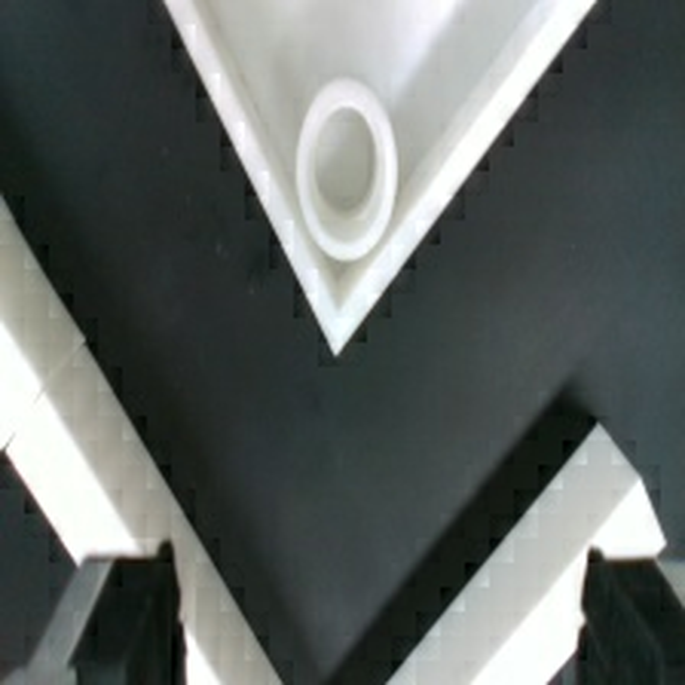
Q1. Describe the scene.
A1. A dark, flat surface is seen from a wrist camera. A white part with raised edges points down from the top, with an oval-looking ring inside its corner. White bars run diagonally along the lower left and lower right, near the dark gripper fingers.

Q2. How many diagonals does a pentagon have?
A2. Five

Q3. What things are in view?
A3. White tray-like part with a ring, white bars, dark surface, gripper fingers

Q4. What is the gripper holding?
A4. Nothing clearly visible

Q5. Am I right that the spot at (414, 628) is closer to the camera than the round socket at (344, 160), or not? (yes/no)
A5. No

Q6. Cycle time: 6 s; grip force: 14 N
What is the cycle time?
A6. 6 s

